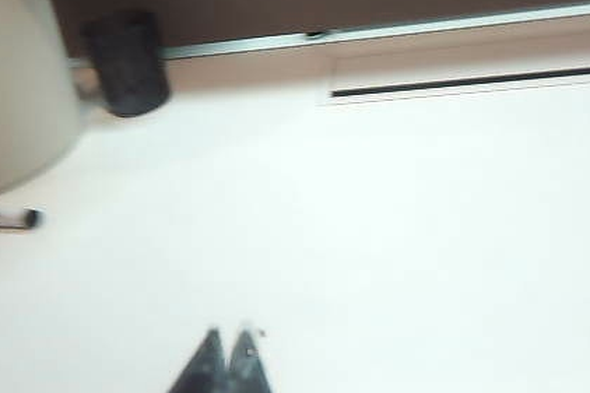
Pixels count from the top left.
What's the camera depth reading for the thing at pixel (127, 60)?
about 67.2cm
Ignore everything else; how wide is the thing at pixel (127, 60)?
about 7.4cm
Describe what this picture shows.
A dark two-pronged gripper points over a mostly bare white surface, with a blurry pale rounded object and a black cylindrical object at the upper left and a black strip at the upper right.
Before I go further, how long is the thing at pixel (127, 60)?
about 11.7cm
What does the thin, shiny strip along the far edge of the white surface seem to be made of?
It seems to be made of metal.
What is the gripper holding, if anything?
The gripper doesn't appear to be holding anything.
